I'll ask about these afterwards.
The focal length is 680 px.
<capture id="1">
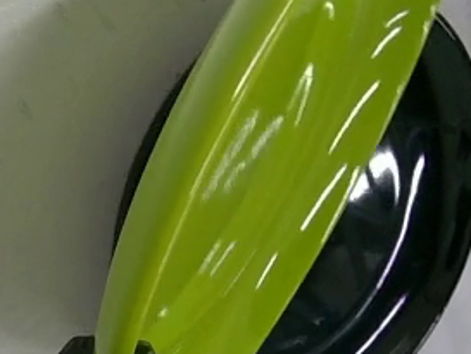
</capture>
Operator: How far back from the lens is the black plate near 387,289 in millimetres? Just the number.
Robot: 248
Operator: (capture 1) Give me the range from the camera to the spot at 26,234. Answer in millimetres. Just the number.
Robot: 170
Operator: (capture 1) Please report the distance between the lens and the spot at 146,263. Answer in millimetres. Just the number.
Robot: 115
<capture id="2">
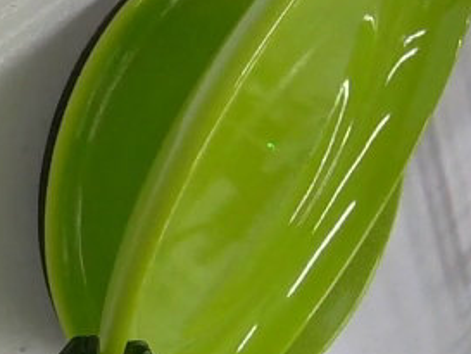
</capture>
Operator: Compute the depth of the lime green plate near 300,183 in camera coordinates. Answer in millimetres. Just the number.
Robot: 208
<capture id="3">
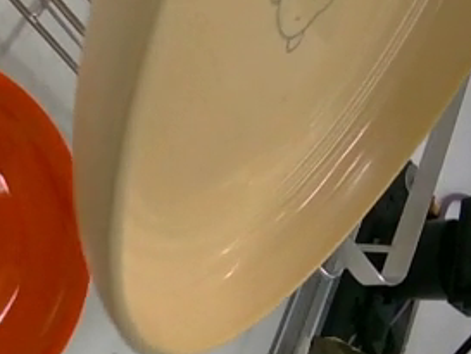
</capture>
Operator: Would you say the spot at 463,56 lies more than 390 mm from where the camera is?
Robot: No
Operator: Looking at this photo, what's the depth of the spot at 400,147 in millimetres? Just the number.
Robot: 253
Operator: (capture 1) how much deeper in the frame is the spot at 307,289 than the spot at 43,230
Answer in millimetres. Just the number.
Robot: 57
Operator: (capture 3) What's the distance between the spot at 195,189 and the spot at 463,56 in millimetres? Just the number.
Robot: 117
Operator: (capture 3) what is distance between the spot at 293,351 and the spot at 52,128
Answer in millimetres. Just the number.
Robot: 258
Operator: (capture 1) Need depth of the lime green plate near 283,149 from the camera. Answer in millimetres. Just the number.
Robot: 191
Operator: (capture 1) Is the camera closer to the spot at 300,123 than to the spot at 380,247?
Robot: Yes
